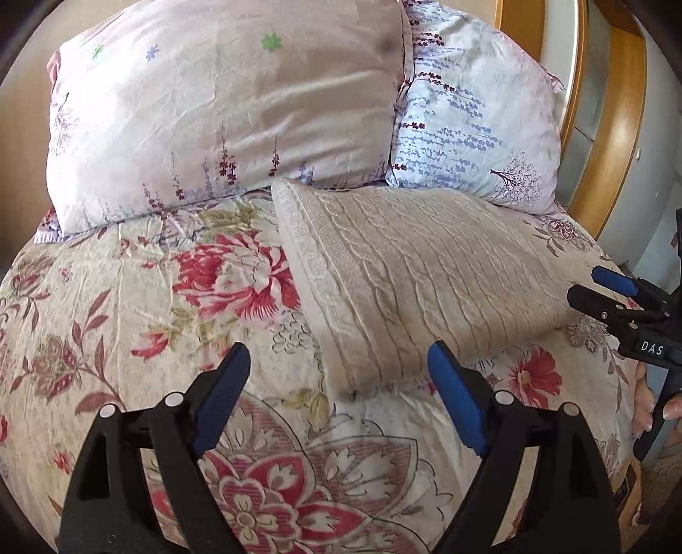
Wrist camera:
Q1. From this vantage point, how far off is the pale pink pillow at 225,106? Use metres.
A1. 0.207 metres

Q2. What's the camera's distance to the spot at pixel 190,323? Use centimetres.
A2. 16.9 centimetres

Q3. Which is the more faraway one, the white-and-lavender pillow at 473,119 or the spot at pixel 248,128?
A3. The white-and-lavender pillow at 473,119

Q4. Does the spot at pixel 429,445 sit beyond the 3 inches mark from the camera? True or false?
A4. True

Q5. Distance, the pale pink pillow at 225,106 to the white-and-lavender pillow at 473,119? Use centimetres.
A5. 33.8 centimetres

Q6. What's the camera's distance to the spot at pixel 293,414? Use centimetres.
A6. 13.4 centimetres

